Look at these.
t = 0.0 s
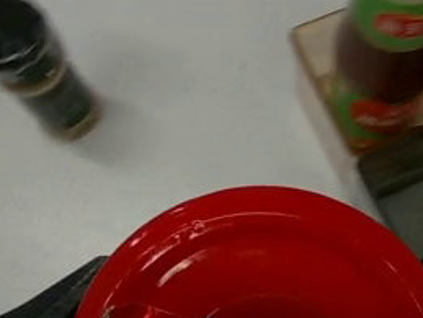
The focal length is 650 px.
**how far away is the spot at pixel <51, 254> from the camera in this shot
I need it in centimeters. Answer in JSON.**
{"estimate_cm": 38.4}

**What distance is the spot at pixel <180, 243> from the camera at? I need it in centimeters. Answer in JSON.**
{"estimate_cm": 10.4}

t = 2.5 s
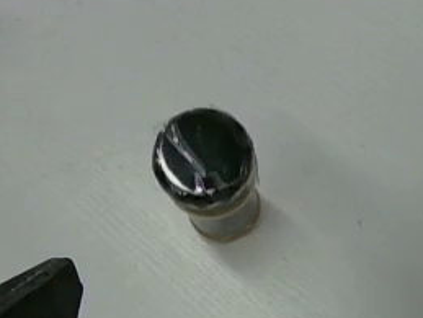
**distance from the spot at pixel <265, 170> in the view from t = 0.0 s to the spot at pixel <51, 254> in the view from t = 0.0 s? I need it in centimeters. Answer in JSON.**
{"estimate_cm": 13.5}

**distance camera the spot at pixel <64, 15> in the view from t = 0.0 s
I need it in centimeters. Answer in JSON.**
{"estimate_cm": 43.7}

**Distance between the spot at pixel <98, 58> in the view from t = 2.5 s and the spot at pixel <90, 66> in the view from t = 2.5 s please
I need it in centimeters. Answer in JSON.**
{"estimate_cm": 0.7}

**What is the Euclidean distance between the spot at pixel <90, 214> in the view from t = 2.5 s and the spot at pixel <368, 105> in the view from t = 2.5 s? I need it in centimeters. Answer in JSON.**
{"estimate_cm": 16.7}

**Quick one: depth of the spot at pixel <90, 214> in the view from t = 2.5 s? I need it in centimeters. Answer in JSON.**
{"estimate_cm": 36.1}

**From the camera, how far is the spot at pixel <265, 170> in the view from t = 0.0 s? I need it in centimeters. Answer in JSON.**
{"estimate_cm": 38.7}

